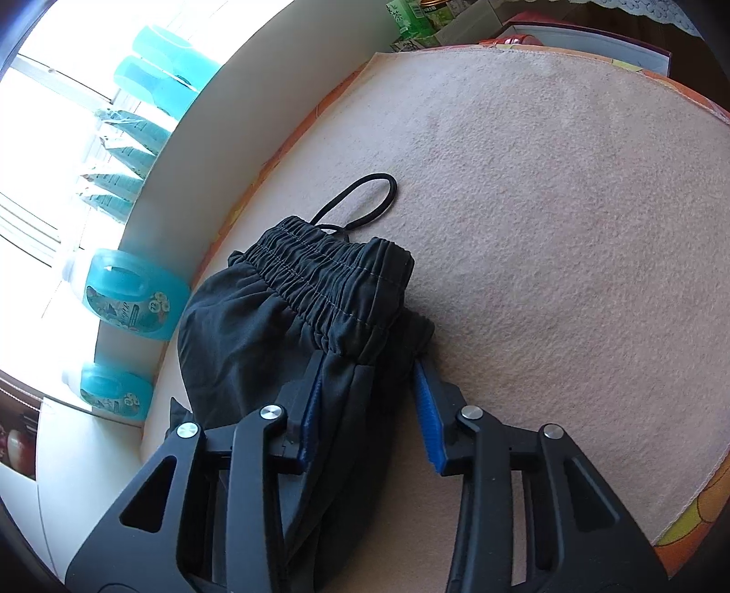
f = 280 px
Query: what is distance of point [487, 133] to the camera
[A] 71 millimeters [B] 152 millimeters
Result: [B] 152 millimeters
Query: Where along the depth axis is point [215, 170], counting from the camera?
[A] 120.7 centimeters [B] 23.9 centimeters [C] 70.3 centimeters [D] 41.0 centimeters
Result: [D] 41.0 centimeters
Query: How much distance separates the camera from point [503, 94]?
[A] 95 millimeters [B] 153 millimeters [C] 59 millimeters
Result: [B] 153 millimeters
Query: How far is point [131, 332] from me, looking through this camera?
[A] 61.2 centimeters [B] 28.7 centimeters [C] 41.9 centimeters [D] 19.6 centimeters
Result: [C] 41.9 centimeters
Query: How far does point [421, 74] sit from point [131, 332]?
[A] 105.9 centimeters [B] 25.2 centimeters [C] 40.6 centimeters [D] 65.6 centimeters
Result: [D] 65.6 centimeters
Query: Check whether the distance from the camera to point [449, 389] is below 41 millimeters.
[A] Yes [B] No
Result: [B] No
